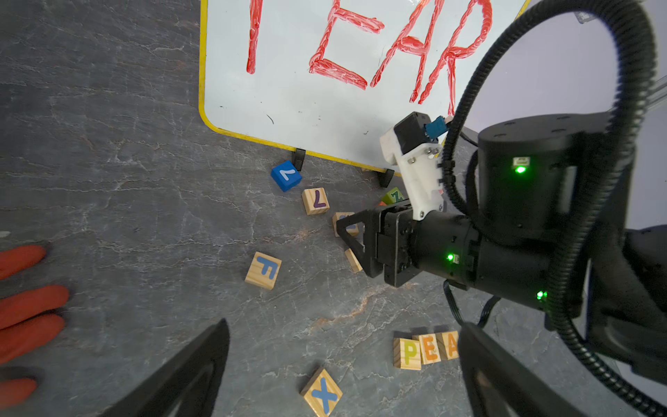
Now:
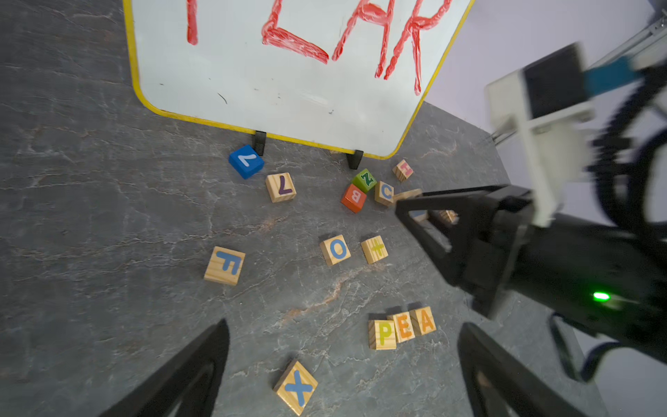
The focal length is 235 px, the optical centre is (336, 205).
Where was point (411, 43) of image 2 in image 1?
[447, 71]
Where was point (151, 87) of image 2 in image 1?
[212, 109]
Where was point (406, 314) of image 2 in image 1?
[433, 336]
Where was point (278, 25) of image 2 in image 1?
[324, 56]
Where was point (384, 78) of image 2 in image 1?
[418, 103]
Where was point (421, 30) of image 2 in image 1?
[457, 59]
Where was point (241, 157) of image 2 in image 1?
[282, 172]
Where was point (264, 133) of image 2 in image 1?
[303, 151]
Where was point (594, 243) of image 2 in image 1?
moved
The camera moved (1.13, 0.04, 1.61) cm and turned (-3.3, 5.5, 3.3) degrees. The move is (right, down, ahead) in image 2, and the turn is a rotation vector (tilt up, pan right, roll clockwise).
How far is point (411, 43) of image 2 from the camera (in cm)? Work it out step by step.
Same point in image 1: (447, 71)
Lens distortion: small, but non-square pixels can throw off triangulation
Depth by eye ≈ 30.4 cm
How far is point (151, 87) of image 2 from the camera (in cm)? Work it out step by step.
Same point in image 1: (212, 109)
Lens distortion: small, but non-square pixels can throw off triangulation
Depth by eye ≈ 24.3 cm
